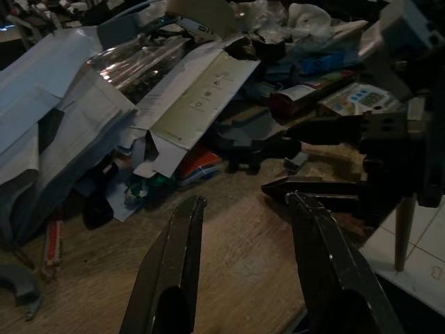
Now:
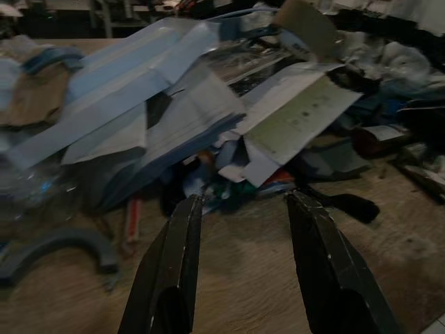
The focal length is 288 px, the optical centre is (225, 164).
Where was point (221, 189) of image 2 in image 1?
[138, 188]
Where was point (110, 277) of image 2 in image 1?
[31, 305]
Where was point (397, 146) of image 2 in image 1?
[314, 102]
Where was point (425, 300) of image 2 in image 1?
hidden
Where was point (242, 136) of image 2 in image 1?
[148, 131]
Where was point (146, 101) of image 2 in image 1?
[38, 121]
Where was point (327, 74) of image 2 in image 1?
[225, 49]
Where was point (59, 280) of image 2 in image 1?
out of view
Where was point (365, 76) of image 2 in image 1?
[266, 42]
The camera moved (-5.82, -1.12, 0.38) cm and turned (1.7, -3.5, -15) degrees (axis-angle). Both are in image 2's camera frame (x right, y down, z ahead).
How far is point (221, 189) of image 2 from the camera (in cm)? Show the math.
Match in image 1: (138, 188)
Lens distortion: small
With the camera's turn undone = (138, 188) rotated by (-1.7, 3.5, 15) degrees = (152, 175)
Shift in x = 152 - 221 = -69 px
Pixels from centre = 152 - 225 = -73 px
Depth = (focal length * move right - pixels from centre * move ahead) / shift = (288 * (-5.82) - (-73) * 0.38) / (-69) = (-1676.16 - (-27.74)) / (-69) = -1648.42 / (-69) = 23.9 cm
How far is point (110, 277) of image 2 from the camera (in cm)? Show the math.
Match in image 1: (31, 305)
Lens distortion: small
With the camera's turn undone = (31, 305) rotated by (-1.7, 3.5, 15) degrees = (24, 258)
Shift in x = 24 - 110 = -86 px
Pixels from centre = 24 - 225 = -201 px
Depth = (focal length * move right - pixels from centre * move ahead) / shift = (288 * (-5.82) - (-201) * 0.38) / (-86) = (-1676.16 - (-76.38)) / (-86) = -1599.78 / (-86) = 18.6 cm
